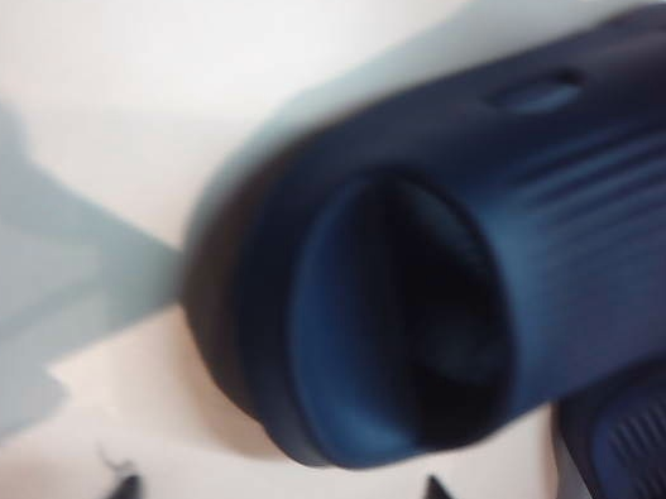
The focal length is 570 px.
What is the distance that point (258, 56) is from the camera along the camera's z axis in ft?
0.437

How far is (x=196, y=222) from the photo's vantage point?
0.132 m

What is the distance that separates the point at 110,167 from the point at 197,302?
0.038m

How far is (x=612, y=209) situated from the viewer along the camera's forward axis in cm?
14.4

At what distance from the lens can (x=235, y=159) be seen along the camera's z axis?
0.444ft

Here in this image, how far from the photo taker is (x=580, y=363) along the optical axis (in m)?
0.161

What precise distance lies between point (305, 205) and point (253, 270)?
2.1 centimetres

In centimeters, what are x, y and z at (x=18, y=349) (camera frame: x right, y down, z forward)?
(-6.1, 1.9, 11.2)

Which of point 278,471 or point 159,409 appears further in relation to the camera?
point 278,471

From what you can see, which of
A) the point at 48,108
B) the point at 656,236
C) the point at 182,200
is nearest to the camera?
the point at 48,108

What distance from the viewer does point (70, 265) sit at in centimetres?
11.5

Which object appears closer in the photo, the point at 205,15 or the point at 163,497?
the point at 205,15

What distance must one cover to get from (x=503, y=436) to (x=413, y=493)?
0.218 ft

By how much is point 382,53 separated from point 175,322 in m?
0.090

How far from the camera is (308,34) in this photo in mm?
141

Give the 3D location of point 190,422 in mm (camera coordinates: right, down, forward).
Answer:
(-36, 44, 144)

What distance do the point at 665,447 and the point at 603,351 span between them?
20.1 centimetres

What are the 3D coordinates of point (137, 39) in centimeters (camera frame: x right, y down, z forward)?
(-3.8, -4.1, 11.4)

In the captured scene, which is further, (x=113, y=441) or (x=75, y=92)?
(x=113, y=441)

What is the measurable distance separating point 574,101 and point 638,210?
3.3 cm

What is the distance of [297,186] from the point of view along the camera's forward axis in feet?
0.471

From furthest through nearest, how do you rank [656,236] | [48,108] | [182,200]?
[656,236] → [182,200] → [48,108]

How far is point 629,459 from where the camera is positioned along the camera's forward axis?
0.315m
